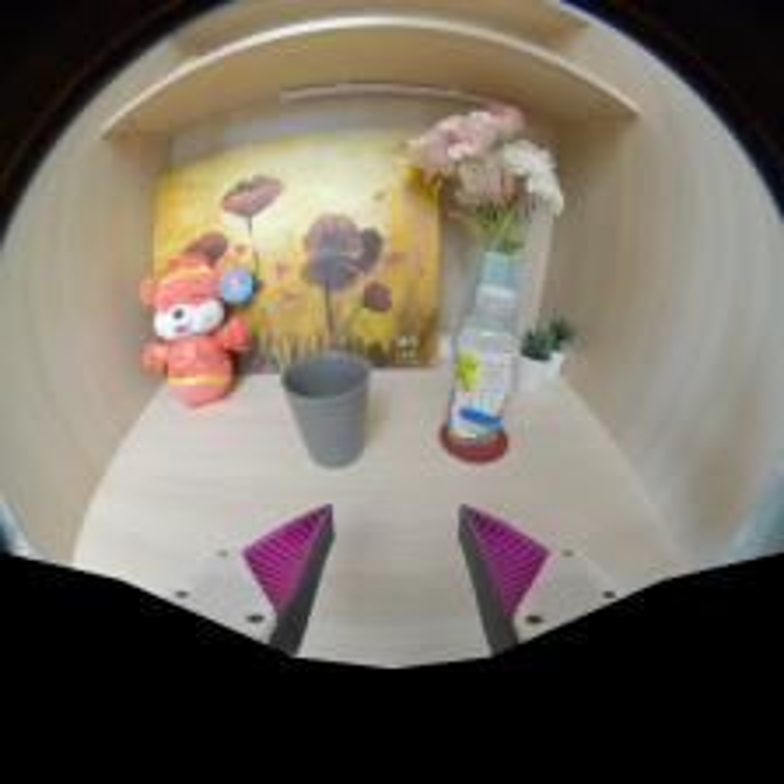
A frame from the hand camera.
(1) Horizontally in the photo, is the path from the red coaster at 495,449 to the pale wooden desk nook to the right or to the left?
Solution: left
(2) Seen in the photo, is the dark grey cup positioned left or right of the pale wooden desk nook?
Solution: right
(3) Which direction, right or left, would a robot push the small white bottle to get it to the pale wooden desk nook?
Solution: left
